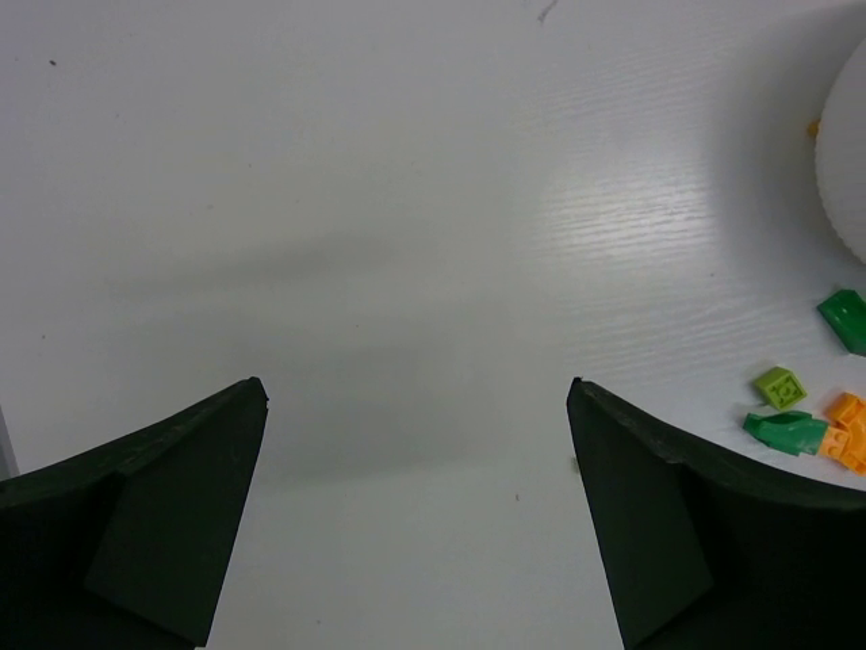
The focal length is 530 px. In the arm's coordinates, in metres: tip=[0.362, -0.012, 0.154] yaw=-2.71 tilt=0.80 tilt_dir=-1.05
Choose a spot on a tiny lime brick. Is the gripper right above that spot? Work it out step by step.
Tiny lime brick: at (777, 385)
Going straight down, the gripper lands at: (449, 340)
Offset right in the image: about 0.172 m
Offset up in the image: about -0.022 m
Image right, in the arm's axes = (cos(yaw), sin(yaw)) = (cos(-2.71), sin(-2.71)) = (-0.908, -0.418)
Image up, in the arm's axes = (-sin(yaw), cos(yaw)) = (0.418, -0.908)
Move = offset right * image right + offset up * image up = 0.172 * (-0.908, -0.418) + (-0.022) * (0.418, -0.908) = (-0.165, -0.052) m
Goal = tip + move = (0.362, -0.012) + (-0.165, -0.052) = (0.197, -0.064) m
Distance to move = sqrt((-0.165)^2 + (-0.052)^2) = 0.173 m
Lined up (within 0.02 m)? 0.173 >= 0.02, so no
